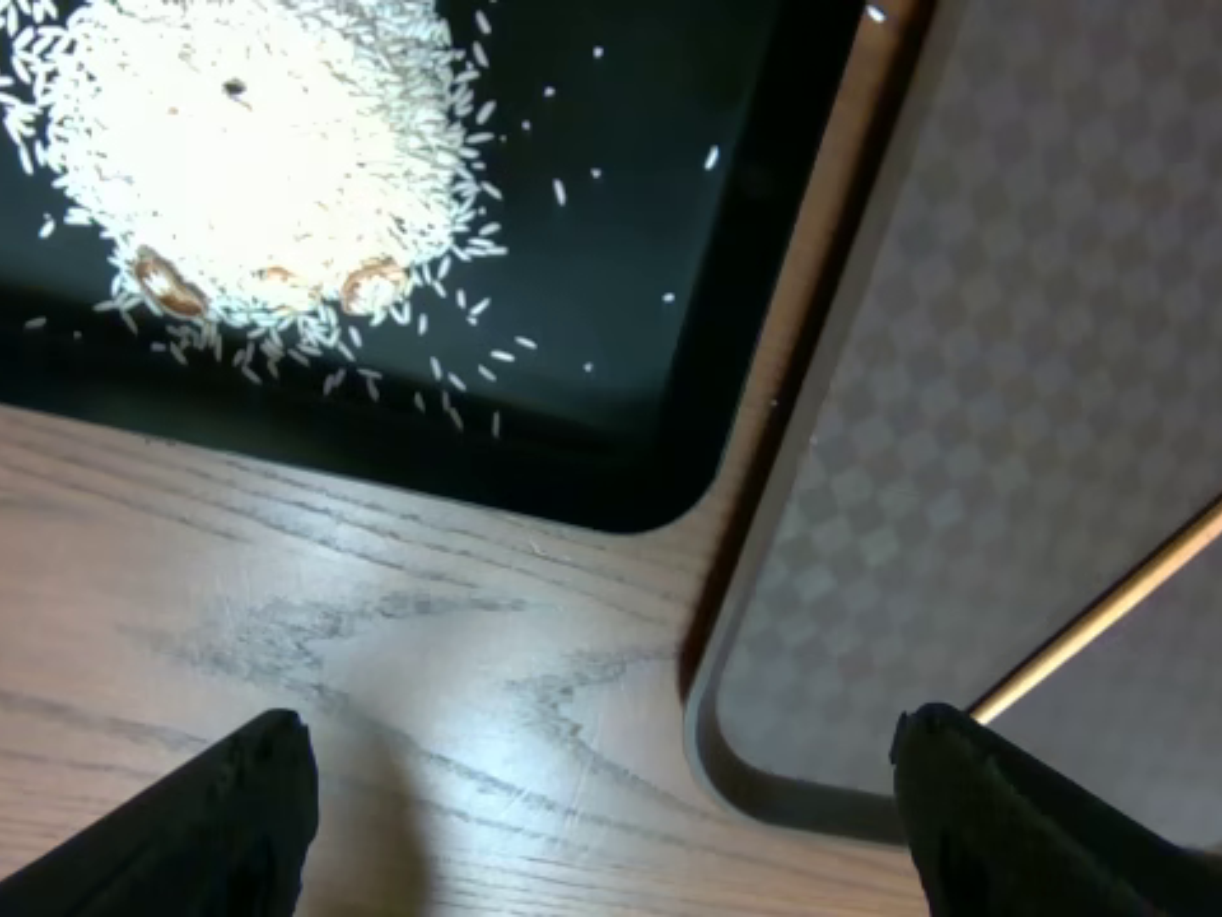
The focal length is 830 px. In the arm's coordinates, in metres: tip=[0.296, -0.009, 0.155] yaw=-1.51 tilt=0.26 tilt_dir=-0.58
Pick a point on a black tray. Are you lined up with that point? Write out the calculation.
Black tray: at (714, 75)
Spot straight below the gripper: (512, 439)
Error right in the picture ~ 0.056 m
Error up in the picture ~ 0.104 m
Picture right, in the arm's axes = (cos(yaw), sin(yaw)) = (cos(-1.51), sin(-1.51)) = (0.061, -0.998)
Picture up, in the arm's axes = (-sin(yaw), cos(yaw)) = (0.998, 0.061)
Move = error right * picture right + error up * picture up = 0.056 * (0.061, -0.998) + 0.104 * (0.998, 0.061) = (0.107, -0.050) m
Target = tip + move = (0.296, -0.009) + (0.107, -0.050) = (0.403, -0.059) m
Distance to move = sqrt(0.107**2 + (-0.050)**2) = 0.118 m
Lined up (within 0.02 m)? 0.118 >= 0.02, so no
